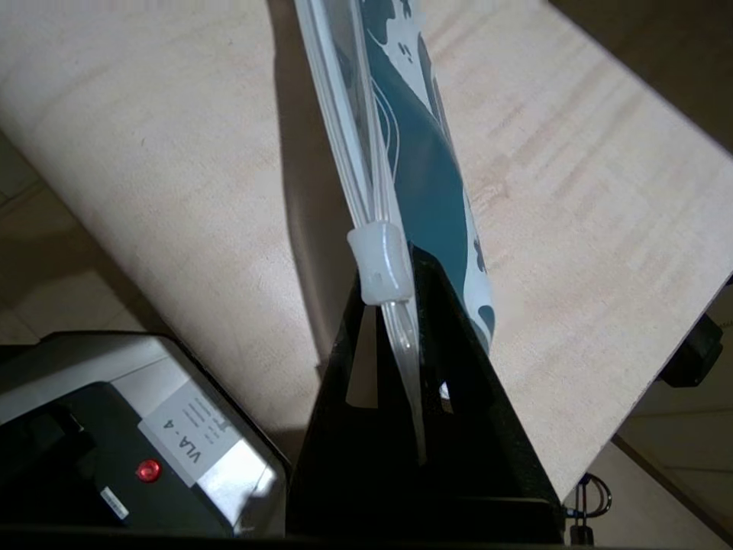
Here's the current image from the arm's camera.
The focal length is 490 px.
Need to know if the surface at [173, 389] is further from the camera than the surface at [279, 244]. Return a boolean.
True
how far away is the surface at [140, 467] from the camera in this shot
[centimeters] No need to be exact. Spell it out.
Sixty centimetres
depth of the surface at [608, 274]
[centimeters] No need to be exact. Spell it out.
Eighteen centimetres
